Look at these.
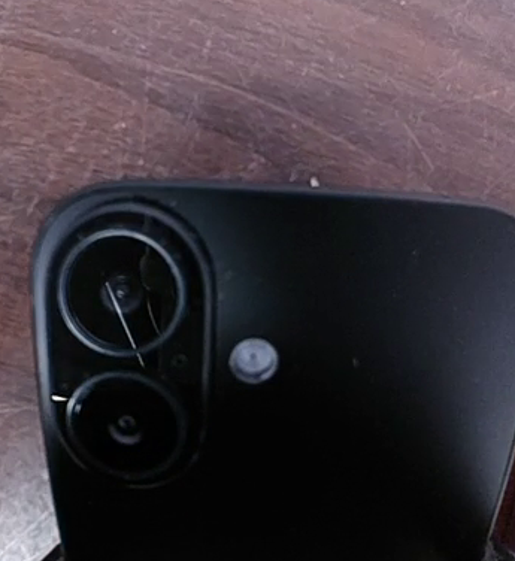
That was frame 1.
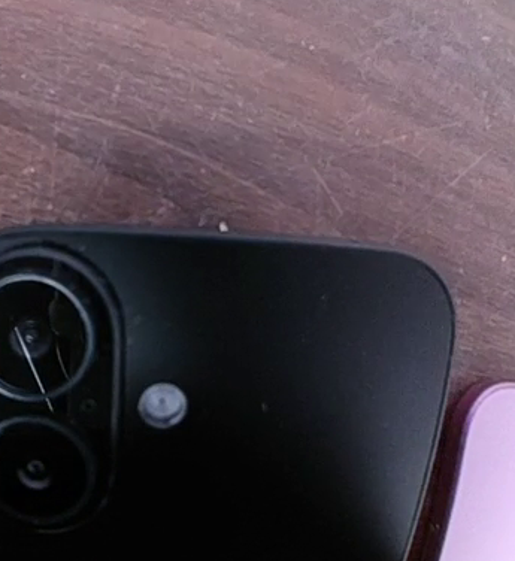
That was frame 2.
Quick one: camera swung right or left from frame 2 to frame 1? Left.
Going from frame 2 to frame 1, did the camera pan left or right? Left.
